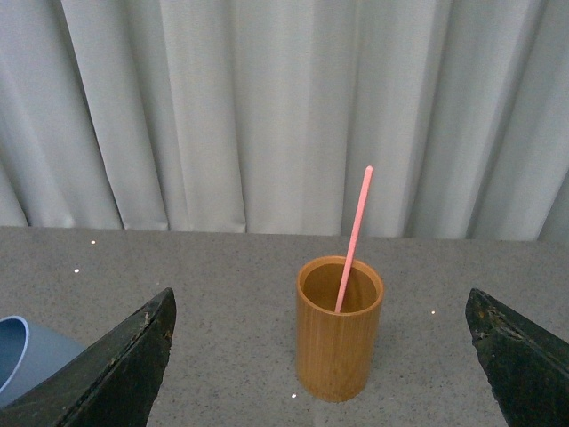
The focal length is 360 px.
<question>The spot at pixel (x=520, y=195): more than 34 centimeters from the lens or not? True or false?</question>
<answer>True.</answer>
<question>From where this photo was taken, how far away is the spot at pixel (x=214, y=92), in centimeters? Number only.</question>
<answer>50.5</answer>
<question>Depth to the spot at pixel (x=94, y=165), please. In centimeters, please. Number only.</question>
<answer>58.1</answer>
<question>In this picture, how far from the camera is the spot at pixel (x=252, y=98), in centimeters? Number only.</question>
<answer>53.6</answer>
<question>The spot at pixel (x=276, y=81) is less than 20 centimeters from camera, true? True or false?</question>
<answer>False.</answer>
